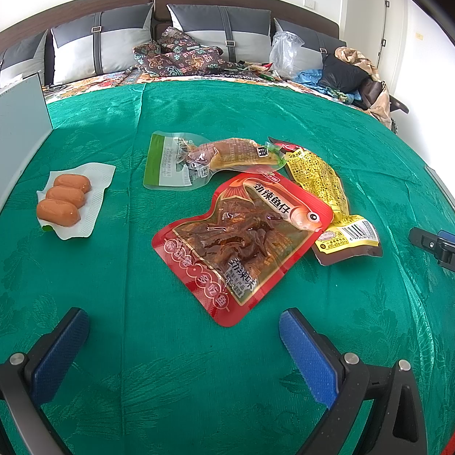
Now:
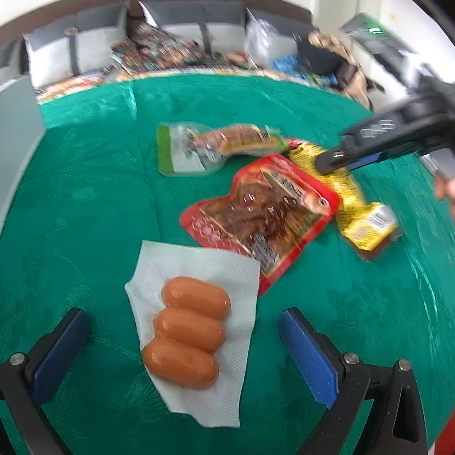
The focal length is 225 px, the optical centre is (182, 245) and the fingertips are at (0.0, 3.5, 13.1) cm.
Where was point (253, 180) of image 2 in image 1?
[233, 196]
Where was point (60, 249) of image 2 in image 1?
[35, 255]
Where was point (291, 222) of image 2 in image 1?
[274, 242]
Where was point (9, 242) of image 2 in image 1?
out of view
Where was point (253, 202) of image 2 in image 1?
[230, 221]
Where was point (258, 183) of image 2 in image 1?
[239, 199]
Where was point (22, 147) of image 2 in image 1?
[24, 147]
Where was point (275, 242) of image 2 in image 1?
[253, 266]
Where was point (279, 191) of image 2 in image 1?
[262, 207]
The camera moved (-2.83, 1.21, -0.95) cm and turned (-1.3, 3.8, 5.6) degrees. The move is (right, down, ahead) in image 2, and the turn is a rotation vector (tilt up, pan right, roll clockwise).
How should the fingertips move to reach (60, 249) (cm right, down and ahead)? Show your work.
Match in image 1: (35, 255)
Lens distortion: too large to triangulate
Depth ≈ 14.1 cm
Right of the camera ≈ -8.5 cm
Down from the camera ≈ 0.3 cm
Offset = (right, down, depth) − fingertips = (-8.5, 0.3, 14.1) − (0.0, 3.5, 13.1) = (-8.5, -3.2, 1.0) cm
Between the fingers? no
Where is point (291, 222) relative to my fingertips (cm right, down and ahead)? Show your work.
Match in image 1: (274, 242)
Lens distortion: too large to triangulate
Depth ≈ 14.4 cm
Right of the camera ≈ 7.6 cm
Down from the camera ≈ -1.6 cm
Offset = (right, down, depth) − fingertips = (7.6, -1.6, 14.4) − (0.0, 3.5, 13.1) = (7.6, -5.1, 1.3) cm
Between the fingers? no
